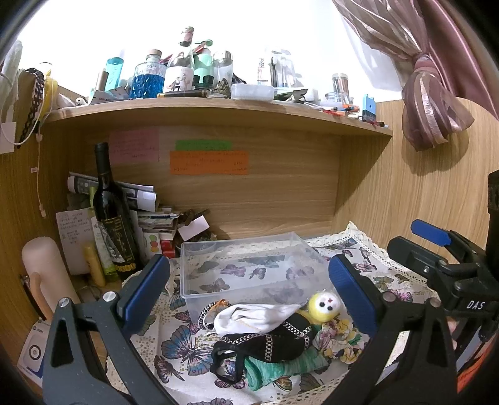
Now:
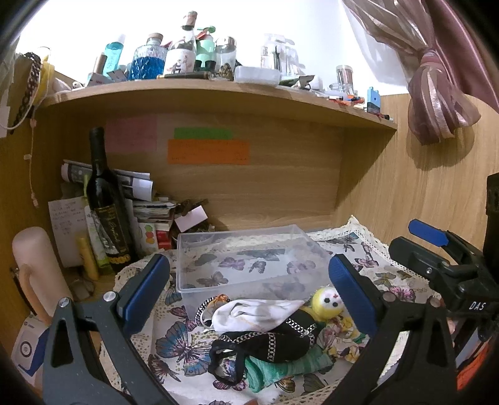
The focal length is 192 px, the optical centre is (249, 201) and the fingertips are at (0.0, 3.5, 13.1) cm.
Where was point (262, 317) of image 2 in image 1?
[261, 321]
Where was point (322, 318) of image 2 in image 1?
[317, 321]
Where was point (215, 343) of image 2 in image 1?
[217, 344]
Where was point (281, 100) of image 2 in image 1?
[276, 114]
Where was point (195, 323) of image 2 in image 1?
[198, 327]
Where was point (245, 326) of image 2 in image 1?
[245, 329]
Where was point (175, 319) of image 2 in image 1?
[179, 323]
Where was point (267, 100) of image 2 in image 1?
[262, 115]
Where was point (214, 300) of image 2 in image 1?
[215, 304]
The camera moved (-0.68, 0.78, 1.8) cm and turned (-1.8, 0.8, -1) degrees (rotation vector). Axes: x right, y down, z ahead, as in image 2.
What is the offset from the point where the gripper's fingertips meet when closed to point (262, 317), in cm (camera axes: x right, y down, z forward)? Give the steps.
Same point in image 1: (261, 321)
Lens distortion: too large to triangulate
Depth by eye ≈ 20.3 cm
Right of the camera ≈ 1.6 cm
Down from the camera ≈ 14.2 cm
Offset = (right, down, depth) − fingertips = (1.6, 14.2, 20.3) − (0.0, 3.5, 13.1) = (1.6, 10.7, 7.2) cm
Between the fingers? no
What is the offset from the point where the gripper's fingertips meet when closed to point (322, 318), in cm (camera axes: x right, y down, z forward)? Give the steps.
Same point in image 1: (317, 321)
Lens distortion: significant, but it mostly cancels in the depth
With the camera's turn undone = (317, 321) rotated by (1.8, -0.8, 1) degrees = (311, 313)
Shift in x = 311 − 322 = -11 px
Pixels from centre = 311 − 249 = 62 px
Depth = (focal length × move right − pixels from centre × move ahead) / shift = (192 × (-0.68) − 62 × 1.8) / (-11) = (-130.56 − 111.6) / (-11) = -242.16 / (-11) = 22.0 cm
Right of the camera ≈ 10.3 cm
Down from the camera ≈ 16.4 cm
Offset = (right, down, depth) − fingertips = (10.3, 16.4, 22.0) − (0.0, 3.5, 13.1) = (10.3, 12.9, 8.9) cm
Between the fingers? no
